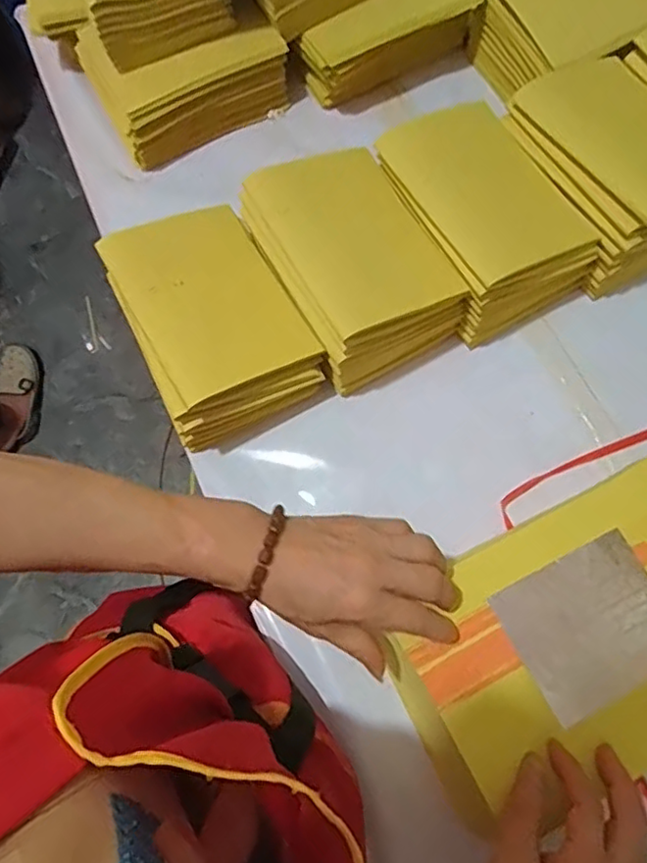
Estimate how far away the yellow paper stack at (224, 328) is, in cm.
48.5
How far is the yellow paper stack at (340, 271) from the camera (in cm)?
49.1
